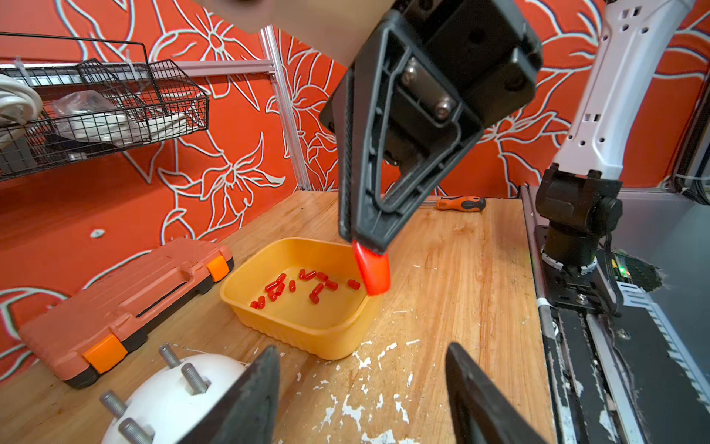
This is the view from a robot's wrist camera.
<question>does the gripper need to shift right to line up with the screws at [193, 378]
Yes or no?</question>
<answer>no</answer>
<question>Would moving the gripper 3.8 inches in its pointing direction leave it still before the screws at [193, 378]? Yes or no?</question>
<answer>no</answer>
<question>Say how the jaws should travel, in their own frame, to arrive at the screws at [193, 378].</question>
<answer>left 5.1 inches; down 4.2 inches; forward 2.2 inches</answer>
